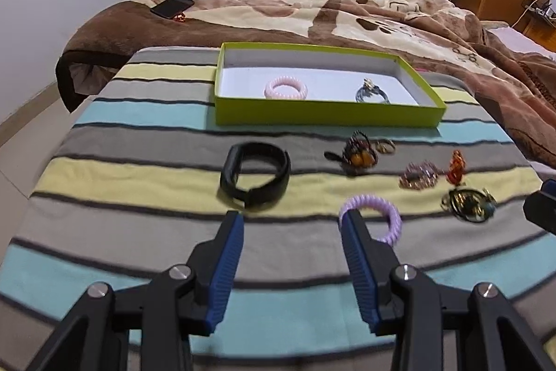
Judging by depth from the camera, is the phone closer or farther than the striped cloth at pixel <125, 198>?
Farther.
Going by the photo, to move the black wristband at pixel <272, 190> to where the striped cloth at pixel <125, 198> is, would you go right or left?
Left.
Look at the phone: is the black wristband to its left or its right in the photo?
Right.
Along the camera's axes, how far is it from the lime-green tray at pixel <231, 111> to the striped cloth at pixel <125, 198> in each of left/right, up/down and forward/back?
72 millimetres to the left; 76 millimetres down; 81 millimetres back.
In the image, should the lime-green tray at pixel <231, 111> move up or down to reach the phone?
Up.
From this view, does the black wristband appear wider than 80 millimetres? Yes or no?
No.
